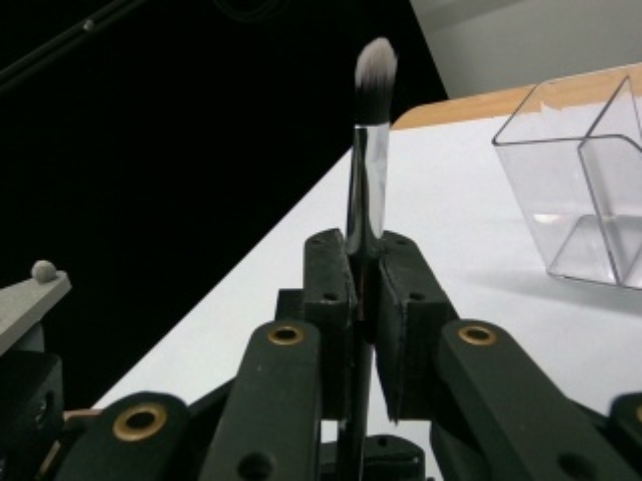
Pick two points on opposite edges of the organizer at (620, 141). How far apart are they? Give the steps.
True size ≈ 11.2 cm
Edges: (618, 69), (618, 285)
Size in the image = 285 - 69 = 216 px
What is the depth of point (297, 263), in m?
0.45
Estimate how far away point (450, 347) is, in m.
0.07
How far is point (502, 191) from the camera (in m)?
0.36
